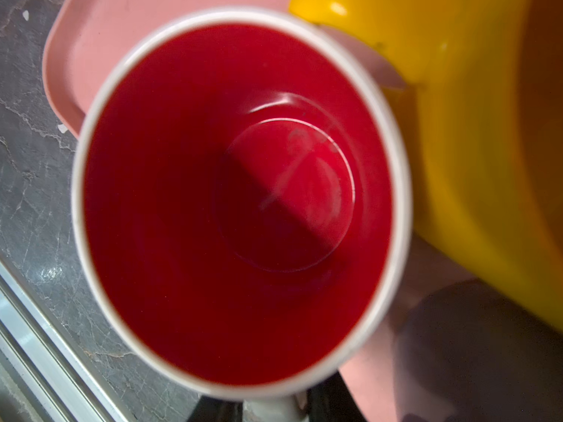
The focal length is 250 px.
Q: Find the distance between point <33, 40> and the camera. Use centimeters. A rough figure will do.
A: roughly 17 cm
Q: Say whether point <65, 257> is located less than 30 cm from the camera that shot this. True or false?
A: true
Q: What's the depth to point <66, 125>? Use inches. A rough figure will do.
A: roughly 6 in
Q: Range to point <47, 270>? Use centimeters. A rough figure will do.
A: roughly 18 cm
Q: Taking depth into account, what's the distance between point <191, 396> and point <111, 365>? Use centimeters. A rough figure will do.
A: roughly 7 cm
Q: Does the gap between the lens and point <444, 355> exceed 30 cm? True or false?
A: false
